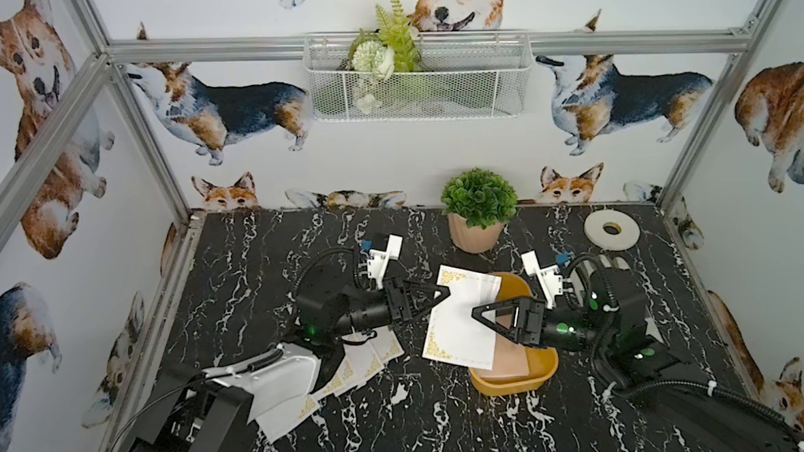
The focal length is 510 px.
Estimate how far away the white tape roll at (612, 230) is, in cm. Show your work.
True size ≈ 12.9 cm
Endpoints: (584, 230), (640, 230)
Apparent size = 640 − 584 = 56 px
Depth = focal length × true size ÷ apparent size = 510 × 12.9 ÷ 56 = 117.5 cm
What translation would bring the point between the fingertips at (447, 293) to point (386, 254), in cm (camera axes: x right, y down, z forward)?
-9.4, -6.0, -0.9
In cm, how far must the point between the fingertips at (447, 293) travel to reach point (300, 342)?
23.5
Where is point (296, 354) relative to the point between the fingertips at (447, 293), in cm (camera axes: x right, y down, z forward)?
-20.3, 6.6, -14.5
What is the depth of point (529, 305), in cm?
70.9
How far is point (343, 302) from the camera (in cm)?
69.6
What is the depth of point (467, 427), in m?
0.897
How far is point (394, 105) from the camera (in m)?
0.909
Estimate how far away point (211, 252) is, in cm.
116.4
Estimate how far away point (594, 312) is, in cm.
65.5
